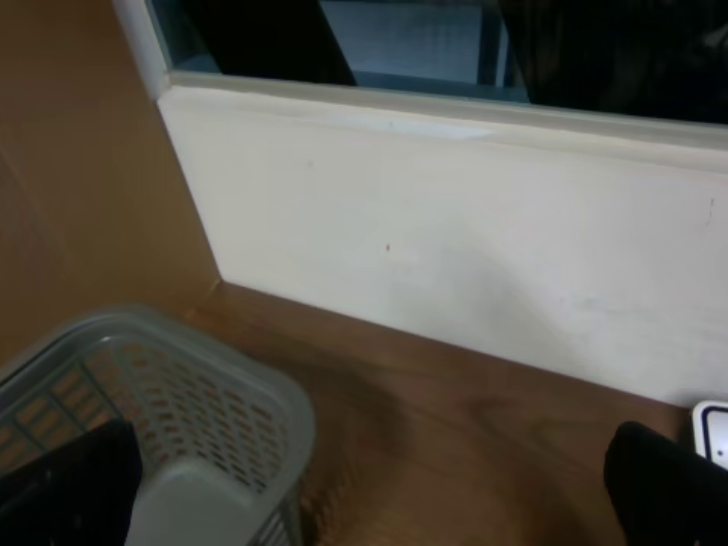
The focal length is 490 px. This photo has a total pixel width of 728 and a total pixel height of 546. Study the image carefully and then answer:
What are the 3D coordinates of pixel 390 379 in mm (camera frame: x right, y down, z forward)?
(40, 163, 750)

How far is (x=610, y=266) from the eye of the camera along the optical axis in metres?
0.578

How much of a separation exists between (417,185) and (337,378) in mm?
326

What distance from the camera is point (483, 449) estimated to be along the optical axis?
65.4cm

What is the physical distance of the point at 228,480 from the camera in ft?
2.009

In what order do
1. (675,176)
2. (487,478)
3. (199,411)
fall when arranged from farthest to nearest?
1. (487,478)
2. (199,411)
3. (675,176)

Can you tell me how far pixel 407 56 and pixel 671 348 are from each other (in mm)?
489

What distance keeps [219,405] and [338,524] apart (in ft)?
0.761

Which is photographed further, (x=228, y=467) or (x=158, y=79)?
(x=158, y=79)

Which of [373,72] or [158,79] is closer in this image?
[373,72]

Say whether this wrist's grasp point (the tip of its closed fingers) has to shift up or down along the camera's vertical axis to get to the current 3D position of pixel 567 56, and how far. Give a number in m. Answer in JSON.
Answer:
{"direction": "up", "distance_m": 0.252}

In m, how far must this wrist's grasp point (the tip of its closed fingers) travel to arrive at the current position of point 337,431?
0.627

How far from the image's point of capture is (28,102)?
21.48 inches

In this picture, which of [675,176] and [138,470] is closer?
[138,470]

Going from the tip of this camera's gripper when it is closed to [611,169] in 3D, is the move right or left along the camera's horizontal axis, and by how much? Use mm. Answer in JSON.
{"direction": "right", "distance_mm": 255}

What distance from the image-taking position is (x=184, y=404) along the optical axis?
553 millimetres

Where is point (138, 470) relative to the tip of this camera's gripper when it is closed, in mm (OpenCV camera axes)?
(-45, 5, 2)

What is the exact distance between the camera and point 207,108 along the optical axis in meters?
0.675

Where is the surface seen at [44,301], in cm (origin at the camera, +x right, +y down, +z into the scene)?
(-40.5, 3.6, 62.4)

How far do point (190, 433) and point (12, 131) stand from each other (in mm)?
395

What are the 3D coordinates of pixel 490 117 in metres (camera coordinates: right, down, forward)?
(0.138, -0.170, 0.535)

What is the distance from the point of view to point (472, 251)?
0.648m

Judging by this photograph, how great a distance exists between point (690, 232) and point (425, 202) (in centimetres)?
29.5

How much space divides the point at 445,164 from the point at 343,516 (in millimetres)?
445

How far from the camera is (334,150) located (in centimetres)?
63.5

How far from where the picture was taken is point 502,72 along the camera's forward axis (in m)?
0.529

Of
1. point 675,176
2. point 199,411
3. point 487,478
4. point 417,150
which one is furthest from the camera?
point 487,478
